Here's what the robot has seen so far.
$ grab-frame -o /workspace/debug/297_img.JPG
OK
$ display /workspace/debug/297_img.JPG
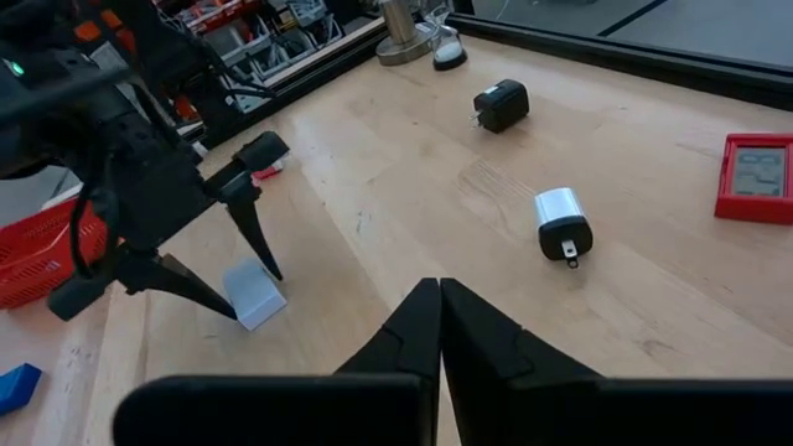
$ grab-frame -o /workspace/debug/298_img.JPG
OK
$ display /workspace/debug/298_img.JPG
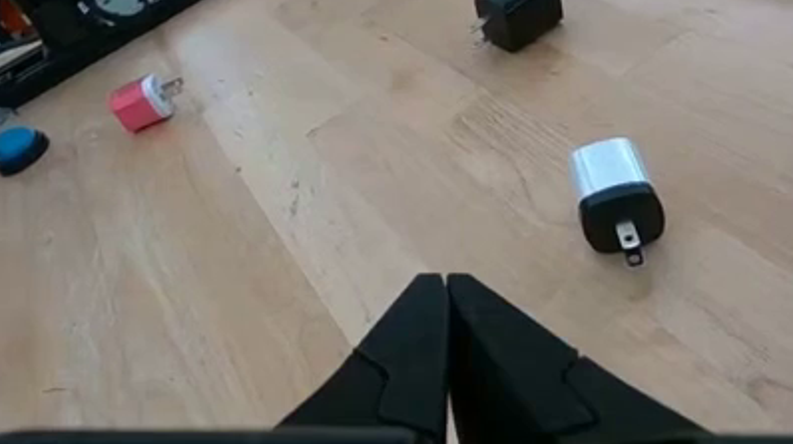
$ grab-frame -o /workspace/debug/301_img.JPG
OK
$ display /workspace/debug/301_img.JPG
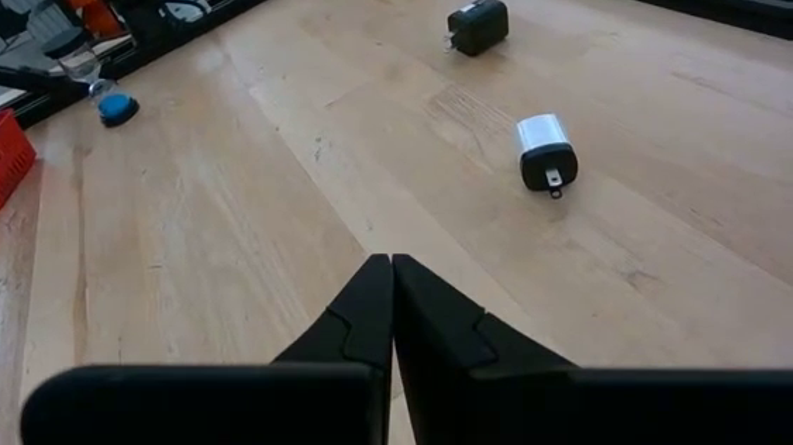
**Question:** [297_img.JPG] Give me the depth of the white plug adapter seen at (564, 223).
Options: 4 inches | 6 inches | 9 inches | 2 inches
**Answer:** 9 inches

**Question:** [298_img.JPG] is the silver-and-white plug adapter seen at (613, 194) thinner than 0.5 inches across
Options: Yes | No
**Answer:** No

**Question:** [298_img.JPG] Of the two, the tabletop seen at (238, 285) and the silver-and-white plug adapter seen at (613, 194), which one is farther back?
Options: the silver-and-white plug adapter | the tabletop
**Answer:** the tabletop

